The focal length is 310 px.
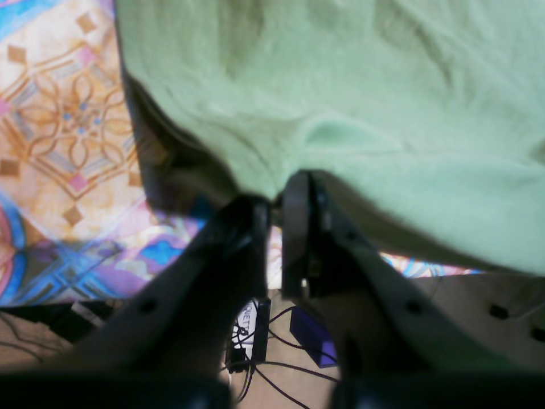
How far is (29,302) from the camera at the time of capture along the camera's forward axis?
16.0cm

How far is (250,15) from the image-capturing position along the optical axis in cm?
16.4

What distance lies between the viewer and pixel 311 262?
10.1cm

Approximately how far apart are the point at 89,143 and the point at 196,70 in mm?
67

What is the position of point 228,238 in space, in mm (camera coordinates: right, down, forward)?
(-12, 9, 87)

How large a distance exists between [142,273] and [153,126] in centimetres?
8.1

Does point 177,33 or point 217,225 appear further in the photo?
point 177,33

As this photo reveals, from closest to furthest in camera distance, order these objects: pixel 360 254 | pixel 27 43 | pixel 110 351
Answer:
1. pixel 110 351
2. pixel 360 254
3. pixel 27 43

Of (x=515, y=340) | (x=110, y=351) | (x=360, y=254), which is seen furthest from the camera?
(x=515, y=340)

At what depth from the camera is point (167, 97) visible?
158 millimetres

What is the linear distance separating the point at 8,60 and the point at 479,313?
5.197ft

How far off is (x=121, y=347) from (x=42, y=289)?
0.141 metres

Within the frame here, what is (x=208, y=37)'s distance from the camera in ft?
0.532

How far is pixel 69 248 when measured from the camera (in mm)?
165

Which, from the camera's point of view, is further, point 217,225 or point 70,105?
point 70,105

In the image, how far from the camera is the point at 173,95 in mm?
158

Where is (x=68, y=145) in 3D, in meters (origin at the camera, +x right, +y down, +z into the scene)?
(-0.104, -0.030, 0.163)

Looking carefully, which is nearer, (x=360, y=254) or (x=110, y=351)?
(x=110, y=351)

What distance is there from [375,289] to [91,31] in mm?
183

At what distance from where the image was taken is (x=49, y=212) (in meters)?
0.161

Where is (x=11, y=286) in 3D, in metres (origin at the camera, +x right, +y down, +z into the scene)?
(-0.128, 0.040, 0.157)

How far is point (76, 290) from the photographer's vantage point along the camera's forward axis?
16.7 centimetres

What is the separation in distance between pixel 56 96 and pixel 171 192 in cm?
7.1
